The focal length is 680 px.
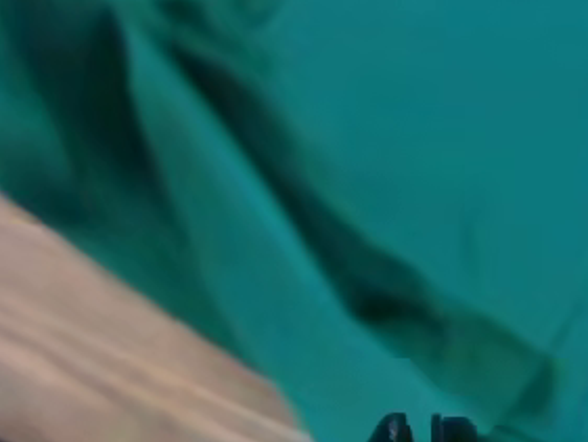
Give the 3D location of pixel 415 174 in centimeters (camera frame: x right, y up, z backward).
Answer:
(5.8, 2.2, -31.8)

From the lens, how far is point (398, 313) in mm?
349

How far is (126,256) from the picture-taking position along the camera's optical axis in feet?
1.482

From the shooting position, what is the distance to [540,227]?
291 millimetres

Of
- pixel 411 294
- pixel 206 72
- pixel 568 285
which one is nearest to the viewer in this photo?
pixel 568 285

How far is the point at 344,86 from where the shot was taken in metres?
0.324

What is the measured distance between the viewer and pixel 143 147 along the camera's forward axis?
1.351ft

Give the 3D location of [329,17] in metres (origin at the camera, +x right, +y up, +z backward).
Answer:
(0.017, 0.095, -0.316)

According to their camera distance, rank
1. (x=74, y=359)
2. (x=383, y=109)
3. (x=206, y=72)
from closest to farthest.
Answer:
(x=383, y=109) → (x=206, y=72) → (x=74, y=359)

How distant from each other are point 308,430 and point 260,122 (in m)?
0.183

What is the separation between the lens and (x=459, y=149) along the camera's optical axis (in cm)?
30.1

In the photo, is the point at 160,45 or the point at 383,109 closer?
the point at 383,109

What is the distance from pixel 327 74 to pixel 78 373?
0.312 meters

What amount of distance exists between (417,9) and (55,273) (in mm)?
322

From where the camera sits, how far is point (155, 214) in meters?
0.426

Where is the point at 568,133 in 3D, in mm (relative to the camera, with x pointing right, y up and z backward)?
(115, 37, -270)

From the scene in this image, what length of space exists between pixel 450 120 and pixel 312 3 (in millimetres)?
86

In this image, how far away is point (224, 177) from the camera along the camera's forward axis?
381 millimetres

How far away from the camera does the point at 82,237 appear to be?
468 mm

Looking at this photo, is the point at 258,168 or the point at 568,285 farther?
the point at 258,168

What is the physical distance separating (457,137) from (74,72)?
9.35 inches

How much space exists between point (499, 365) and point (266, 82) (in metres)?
0.182
